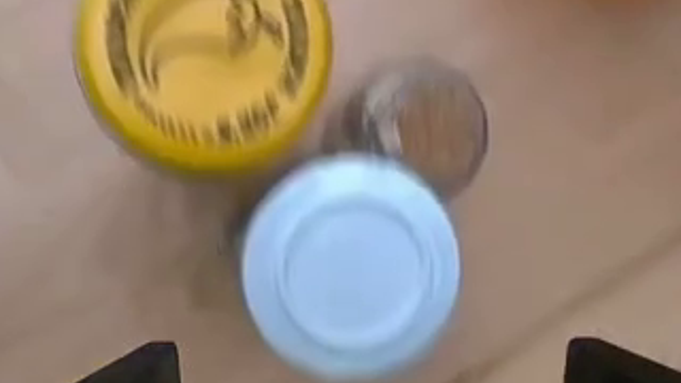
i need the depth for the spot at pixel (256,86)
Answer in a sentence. The distance between the lens and the spot at pixel (256,86) is 131 mm.
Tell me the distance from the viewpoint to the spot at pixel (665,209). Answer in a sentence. Along the camera's viewing axis, the spot at pixel (665,209) is 267 mm out.
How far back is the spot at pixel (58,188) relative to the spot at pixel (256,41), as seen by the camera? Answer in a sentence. Subtracting the depth of the spot at pixel (256,41) from that of the spot at pixel (58,188) gives 96 mm.
